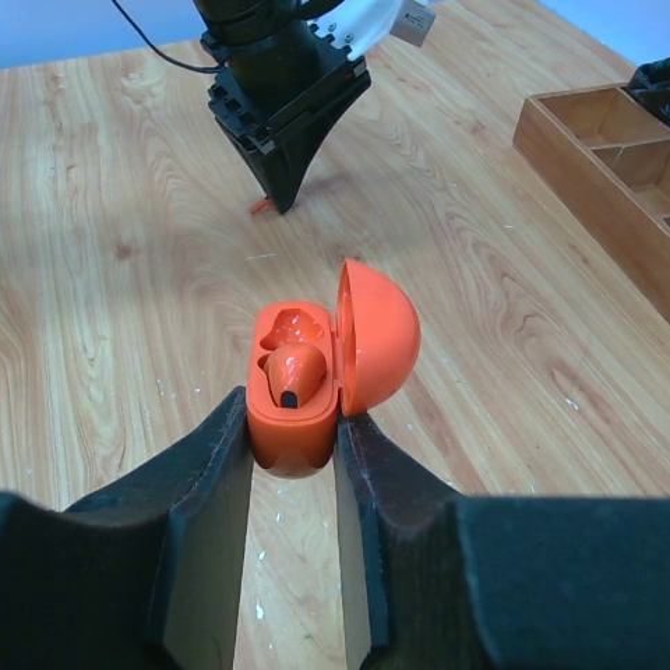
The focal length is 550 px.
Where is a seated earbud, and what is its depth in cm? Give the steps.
Position in the image: (296, 366)
Edge pixels: (269, 383), (327, 366)
Span in the image = sqrt((327 - 269)^2 + (383 - 366)^2) = 60 px
Physical span ≈ 1.4 cm
Depth = focal length * physical span / span in the image = 550 * 1.4 / 60 = 12.8 cm
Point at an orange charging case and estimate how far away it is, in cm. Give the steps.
Position in the image: (370, 345)
Edge pixels: (250, 432), (393, 284)
Span in the image = sqrt((393 - 250)^2 + (432 - 284)^2) = 206 px
Physical span ≈ 4.5 cm
Depth = focal length * physical span / span in the image = 550 * 4.5 / 206 = 12.0 cm
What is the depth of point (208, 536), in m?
0.08
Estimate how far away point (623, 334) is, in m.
0.37
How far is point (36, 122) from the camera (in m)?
0.53
